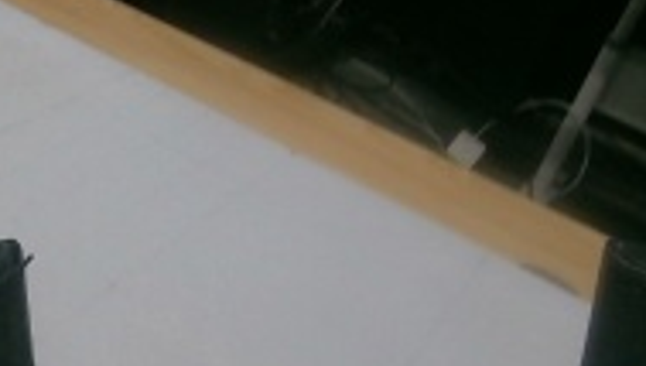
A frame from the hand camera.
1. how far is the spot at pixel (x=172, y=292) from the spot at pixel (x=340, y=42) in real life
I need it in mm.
Close to 1789 mm.
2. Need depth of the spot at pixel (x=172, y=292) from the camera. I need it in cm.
It's about 31.7 cm away.
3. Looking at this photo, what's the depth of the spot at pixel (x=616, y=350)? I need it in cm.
I'd estimate 9.4 cm.
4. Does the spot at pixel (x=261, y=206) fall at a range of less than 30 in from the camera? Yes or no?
yes
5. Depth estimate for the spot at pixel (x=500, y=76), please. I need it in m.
Its depth is about 1.816 m.
